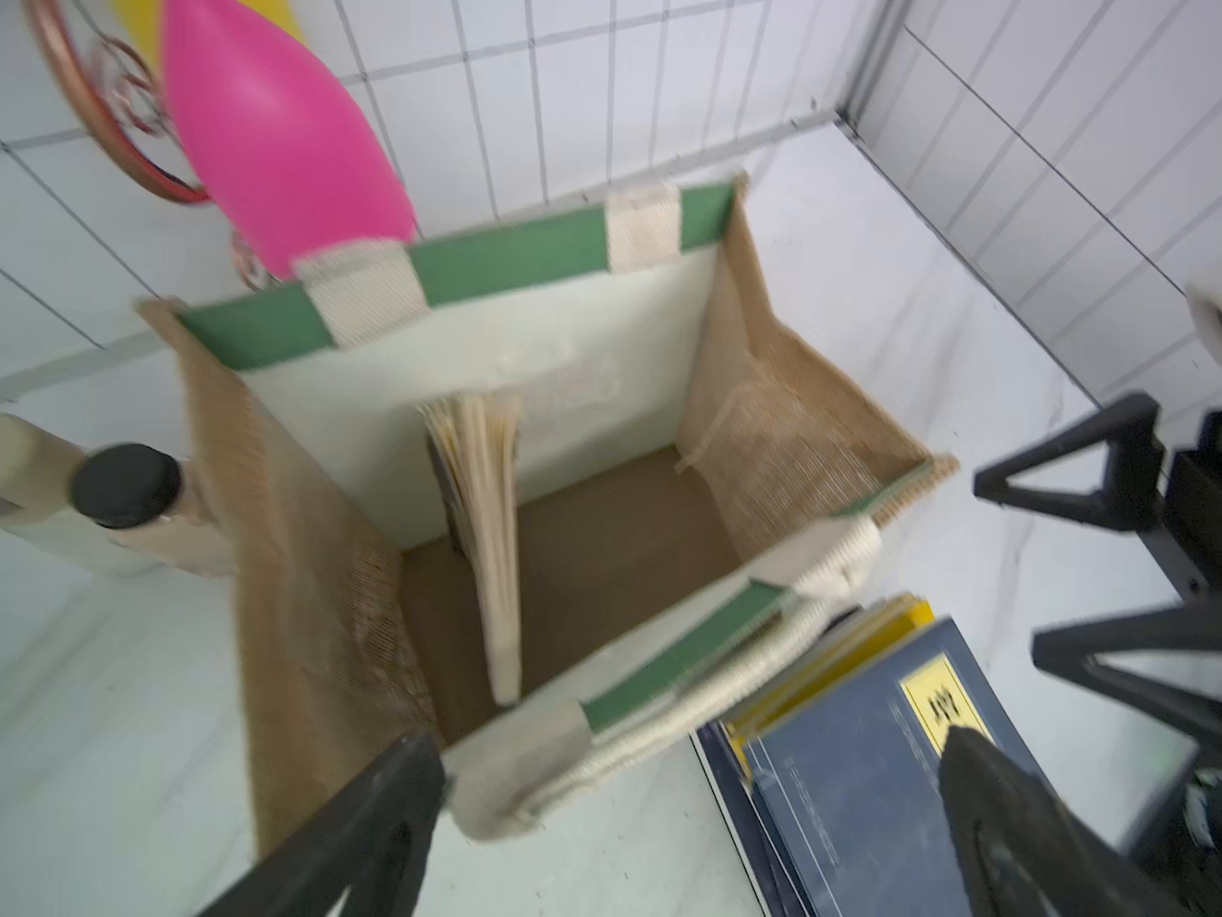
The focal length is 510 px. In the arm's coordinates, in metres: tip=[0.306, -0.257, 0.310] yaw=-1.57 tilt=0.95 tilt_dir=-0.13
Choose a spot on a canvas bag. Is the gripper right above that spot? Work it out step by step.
Canvas bag: at (718, 472)
Going straight down, the gripper lands at: (634, 745)
Gap right in the image ≈ 0.070 m
Gap up in the image ≈ 0.163 m
Image right, in the arm's axes = (cos(yaw), sin(yaw)) = (cos(-1.57), sin(-1.57)) = (0.001, -1.000)
Image up, in the arm's axes = (-sin(yaw), cos(yaw)) = (1.000, 0.001)
Move = gap right × image right + gap up × image up = 0.070 × (0.001, -1.000) + 0.163 × (1.000, 0.001) = (0.163, -0.070) m
Target = tip + move = (0.306, -0.257) + (0.163, -0.070) = (0.469, -0.327) m
Length of the move = √(0.163² + (-0.070)²) = 0.177 m
Lined up (within 0.02 m)? 0.177 ≥ 0.02, so no
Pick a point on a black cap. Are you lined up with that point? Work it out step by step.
Black cap: at (127, 479)
Going straight down, the gripper lands at: (634, 745)
Gap right in the image ≈ -0.267 m
Gap up in the image ≈ 0.119 m
Image right, in the arm's axes = (cos(yaw), sin(yaw)) = (cos(-1.57), sin(-1.57)) = (0.001, -1.000)
Image up, in the arm's axes = (-sin(yaw), cos(yaw)) = (1.000, 0.001)
Move = gap right × image right + gap up × image up = -0.267 × (0.001, -1.000) + 0.119 × (1.000, 0.001) = (0.119, 0.267) m
Target = tip + move = (0.306, -0.257) + (0.119, 0.267) = (0.425, 0.010) m
Length of the move = √(0.119² + 0.267²) = 0.292 m
Lined up (within 0.02 m)? 0.292 ≥ 0.02, so no
